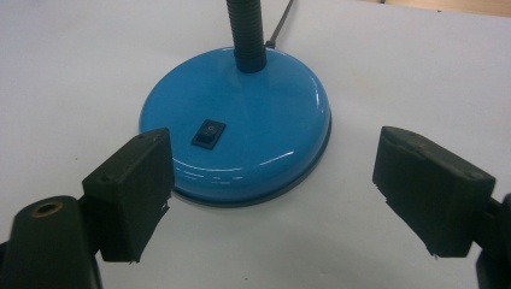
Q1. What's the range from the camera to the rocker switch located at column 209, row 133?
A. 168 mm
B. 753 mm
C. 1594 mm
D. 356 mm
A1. A.

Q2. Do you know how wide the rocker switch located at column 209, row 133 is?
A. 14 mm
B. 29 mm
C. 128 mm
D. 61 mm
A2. A.

